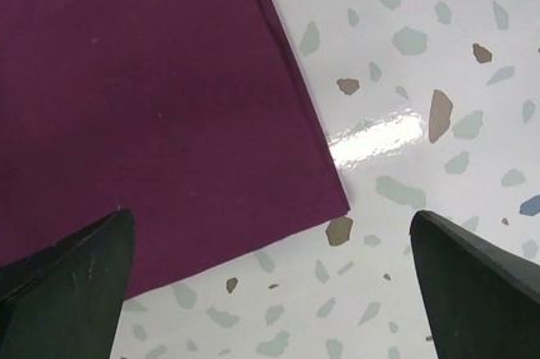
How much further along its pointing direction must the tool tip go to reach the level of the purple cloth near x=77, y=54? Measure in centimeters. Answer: The remaining forward travel before the fingers are even with the purple cloth near x=77, y=54 is 10.4 centimeters.
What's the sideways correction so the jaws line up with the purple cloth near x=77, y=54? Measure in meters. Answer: Seen from the wrist camera, the purple cloth near x=77, y=54 is offset from the fingertips by 0.091 meters to the left.
